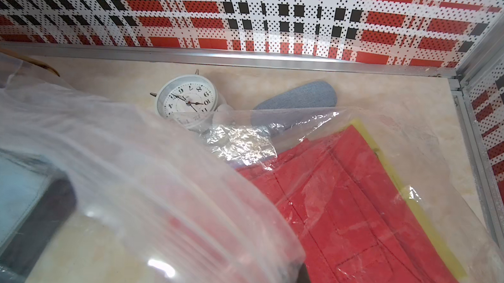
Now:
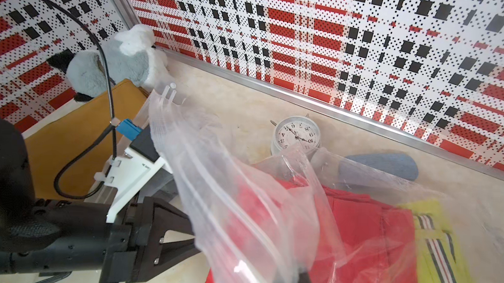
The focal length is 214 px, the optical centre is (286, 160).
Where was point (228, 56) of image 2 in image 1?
[75, 25]
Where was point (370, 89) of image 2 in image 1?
[265, 16]
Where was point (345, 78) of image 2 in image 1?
[232, 10]
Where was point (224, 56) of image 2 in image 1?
[69, 27]
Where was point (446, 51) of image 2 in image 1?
out of view
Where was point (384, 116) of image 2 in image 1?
[292, 46]
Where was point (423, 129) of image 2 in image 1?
[335, 47]
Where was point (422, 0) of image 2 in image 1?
out of view
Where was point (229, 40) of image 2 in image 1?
[60, 1]
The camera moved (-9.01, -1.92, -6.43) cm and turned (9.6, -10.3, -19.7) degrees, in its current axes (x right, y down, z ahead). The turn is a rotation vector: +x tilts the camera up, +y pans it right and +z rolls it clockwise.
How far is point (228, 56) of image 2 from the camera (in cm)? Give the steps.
In image 1: (75, 25)
Lens distortion: small, but non-square pixels can throw off triangulation
Depth by eye ~ 64.8 cm
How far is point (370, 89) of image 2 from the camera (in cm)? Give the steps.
In image 1: (265, 16)
Lens distortion: small, but non-square pixels can throw off triangulation
Depth by eye ~ 52.2 cm
